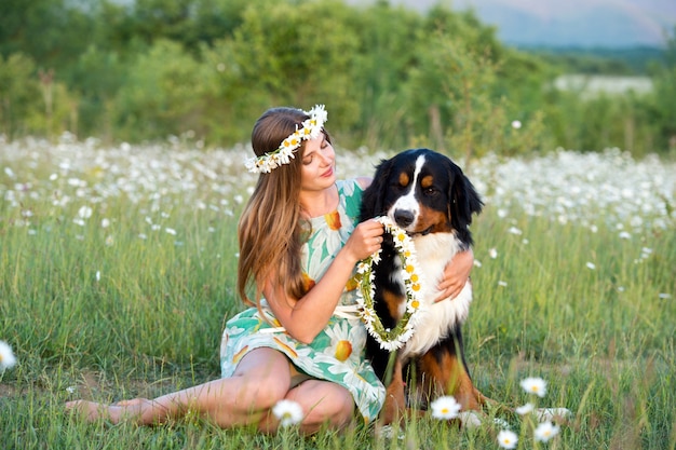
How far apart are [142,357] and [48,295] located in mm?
651

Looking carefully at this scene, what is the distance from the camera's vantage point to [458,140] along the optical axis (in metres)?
5.89

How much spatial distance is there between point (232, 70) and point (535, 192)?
38.3 feet

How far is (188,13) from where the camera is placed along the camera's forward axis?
45.1 meters

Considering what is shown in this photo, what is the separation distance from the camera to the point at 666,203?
471 centimetres

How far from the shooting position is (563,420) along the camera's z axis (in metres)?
2.86

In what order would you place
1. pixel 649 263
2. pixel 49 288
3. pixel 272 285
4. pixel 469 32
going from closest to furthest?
pixel 272 285, pixel 49 288, pixel 649 263, pixel 469 32

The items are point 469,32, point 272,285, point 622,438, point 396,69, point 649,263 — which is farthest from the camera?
point 396,69

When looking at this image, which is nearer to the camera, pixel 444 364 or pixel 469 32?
pixel 444 364

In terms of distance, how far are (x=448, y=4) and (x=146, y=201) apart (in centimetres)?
1599

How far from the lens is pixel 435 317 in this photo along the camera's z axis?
3.23m

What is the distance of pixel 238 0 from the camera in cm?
4106

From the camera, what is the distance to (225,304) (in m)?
4.21

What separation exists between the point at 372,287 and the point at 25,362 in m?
1.70

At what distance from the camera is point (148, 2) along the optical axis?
44375 mm

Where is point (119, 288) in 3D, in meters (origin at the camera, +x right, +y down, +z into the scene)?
(-1.19, 0.35, 4.03)

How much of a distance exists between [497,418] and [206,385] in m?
1.23

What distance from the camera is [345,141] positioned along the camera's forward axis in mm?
10789

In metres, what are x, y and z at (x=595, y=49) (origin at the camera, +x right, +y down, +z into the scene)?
(17.37, -11.87, 50.03)

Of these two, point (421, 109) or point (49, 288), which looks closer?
point (49, 288)

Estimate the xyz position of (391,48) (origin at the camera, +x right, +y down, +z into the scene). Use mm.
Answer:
(1748, -5790, 24250)

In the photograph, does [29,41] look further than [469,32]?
Yes

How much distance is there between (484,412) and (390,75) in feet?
68.7
